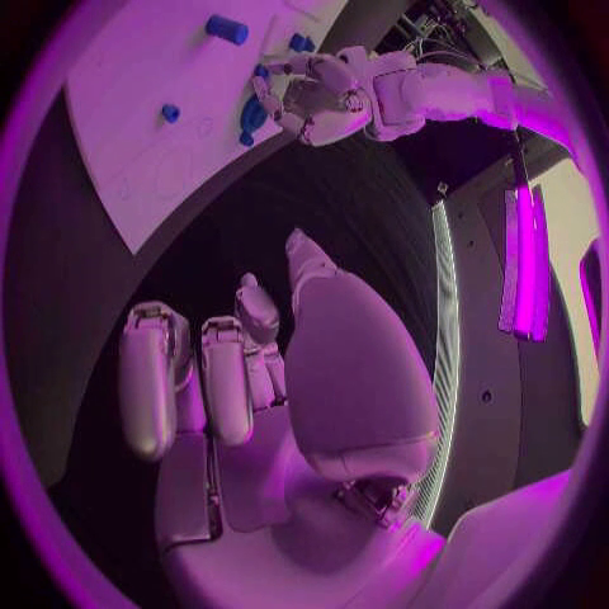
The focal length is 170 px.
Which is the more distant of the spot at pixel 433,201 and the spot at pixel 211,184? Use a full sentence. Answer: Of the two, the spot at pixel 433,201 and the spot at pixel 211,184, the farther is the spot at pixel 433,201.
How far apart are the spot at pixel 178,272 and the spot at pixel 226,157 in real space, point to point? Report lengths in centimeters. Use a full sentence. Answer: The distance from the spot at pixel 178,272 to the spot at pixel 226,157 is 18.8 cm.
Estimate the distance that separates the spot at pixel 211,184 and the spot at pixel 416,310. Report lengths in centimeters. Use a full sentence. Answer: The straight-line distance between the spot at pixel 211,184 and the spot at pixel 416,310 is 167.6 cm.
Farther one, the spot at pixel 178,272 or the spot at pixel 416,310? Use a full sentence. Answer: Comparing the spot at pixel 178,272 with the spot at pixel 416,310, the object at greater depth is the spot at pixel 416,310.
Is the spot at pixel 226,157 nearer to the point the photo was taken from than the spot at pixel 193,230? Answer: yes
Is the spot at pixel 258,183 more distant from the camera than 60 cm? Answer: no
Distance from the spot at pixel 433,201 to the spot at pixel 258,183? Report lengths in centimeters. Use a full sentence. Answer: The vector from the spot at pixel 258,183 to the spot at pixel 433,201 has a length of 348.5 cm.
